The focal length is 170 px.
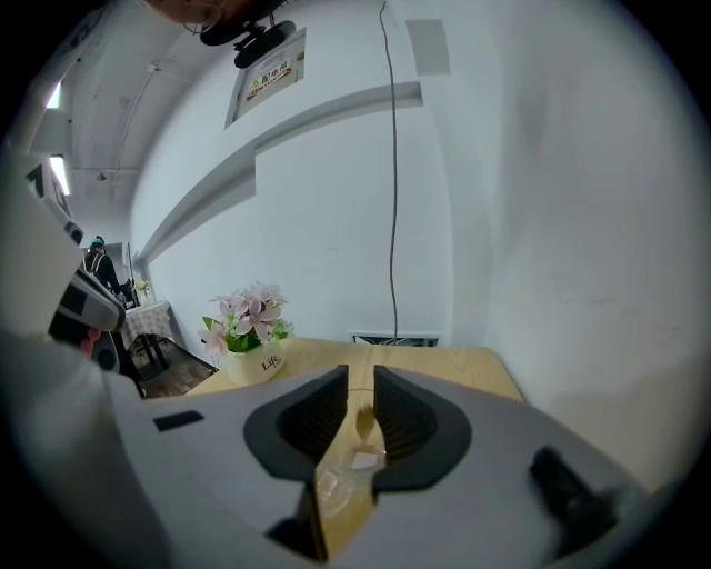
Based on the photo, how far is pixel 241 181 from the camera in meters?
0.728

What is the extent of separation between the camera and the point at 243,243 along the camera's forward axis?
79.8cm

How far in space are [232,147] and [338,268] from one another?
2.437 ft

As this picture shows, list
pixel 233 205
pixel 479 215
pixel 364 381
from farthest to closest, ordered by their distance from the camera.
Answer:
1. pixel 233 205
2. pixel 479 215
3. pixel 364 381

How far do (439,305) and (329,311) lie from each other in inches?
14.56

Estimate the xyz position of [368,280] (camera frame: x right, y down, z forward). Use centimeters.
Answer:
(3.7, -1.1, 52.6)

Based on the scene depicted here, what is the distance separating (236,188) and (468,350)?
1244mm

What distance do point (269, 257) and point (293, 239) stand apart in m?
0.143

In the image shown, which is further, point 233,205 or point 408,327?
point 233,205

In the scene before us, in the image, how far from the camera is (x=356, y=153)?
44.6 cm

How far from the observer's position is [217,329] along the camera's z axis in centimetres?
21.8

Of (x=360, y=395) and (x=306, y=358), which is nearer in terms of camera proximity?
(x=360, y=395)

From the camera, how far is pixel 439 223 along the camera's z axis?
427mm

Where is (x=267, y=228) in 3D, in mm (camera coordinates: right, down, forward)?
(-352, -221, 599)

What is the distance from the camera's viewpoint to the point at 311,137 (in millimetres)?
469

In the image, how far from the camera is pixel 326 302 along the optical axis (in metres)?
0.591

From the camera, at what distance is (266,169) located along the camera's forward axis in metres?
0.545

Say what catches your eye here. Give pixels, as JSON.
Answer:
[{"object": "spoon", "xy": [363, 423]}, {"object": "cup", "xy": [336, 481]}]
